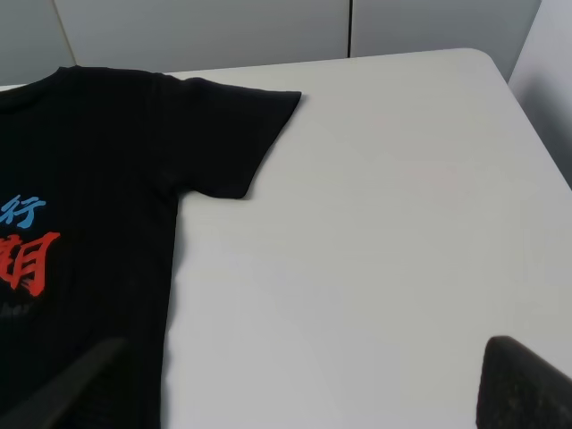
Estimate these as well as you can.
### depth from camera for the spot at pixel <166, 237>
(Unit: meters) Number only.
0.480

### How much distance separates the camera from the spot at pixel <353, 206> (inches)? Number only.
19.5

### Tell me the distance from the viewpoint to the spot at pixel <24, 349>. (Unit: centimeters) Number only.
41.1

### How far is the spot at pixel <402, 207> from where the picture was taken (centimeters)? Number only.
49.1

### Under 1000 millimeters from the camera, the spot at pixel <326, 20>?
Yes

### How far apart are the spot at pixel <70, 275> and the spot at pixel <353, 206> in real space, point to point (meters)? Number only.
0.254

